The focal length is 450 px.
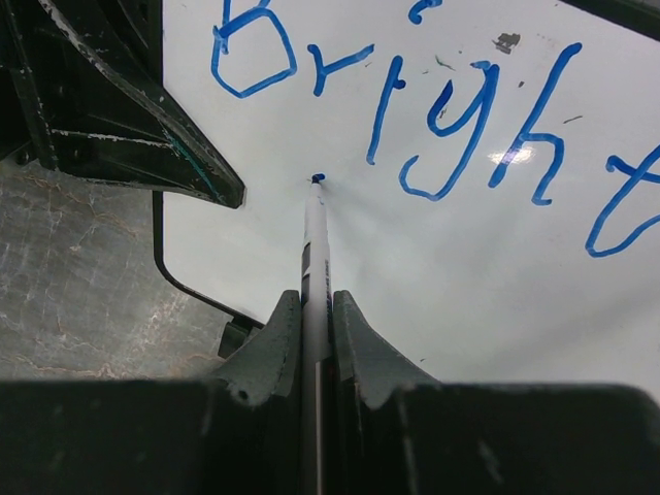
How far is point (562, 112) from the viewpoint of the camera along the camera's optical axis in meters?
0.135

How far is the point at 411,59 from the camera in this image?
140 mm

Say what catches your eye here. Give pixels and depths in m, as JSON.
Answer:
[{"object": "whiteboard", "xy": [508, 299], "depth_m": 0.188}, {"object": "blue marker", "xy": [314, 242], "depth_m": 0.157}]

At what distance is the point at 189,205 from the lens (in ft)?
0.722

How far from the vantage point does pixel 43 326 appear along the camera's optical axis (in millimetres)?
288

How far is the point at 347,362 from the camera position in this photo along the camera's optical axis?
89 mm

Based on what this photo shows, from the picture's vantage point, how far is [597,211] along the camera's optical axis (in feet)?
0.495

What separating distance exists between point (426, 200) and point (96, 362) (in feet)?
0.789

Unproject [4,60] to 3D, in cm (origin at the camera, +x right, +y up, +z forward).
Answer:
(-11.3, 6.5, 15.2)

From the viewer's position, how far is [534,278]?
0.580 feet

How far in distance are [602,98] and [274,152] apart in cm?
11.5

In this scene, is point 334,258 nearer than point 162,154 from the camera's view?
No

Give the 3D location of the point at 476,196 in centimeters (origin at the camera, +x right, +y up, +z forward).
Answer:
(5.4, 1.9, 16.4)

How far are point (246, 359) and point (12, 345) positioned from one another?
0.281m

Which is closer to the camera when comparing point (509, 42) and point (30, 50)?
point (509, 42)

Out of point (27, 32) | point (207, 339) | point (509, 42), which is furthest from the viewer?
point (207, 339)

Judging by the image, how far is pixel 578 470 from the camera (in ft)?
0.099

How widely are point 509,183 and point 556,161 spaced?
16 mm
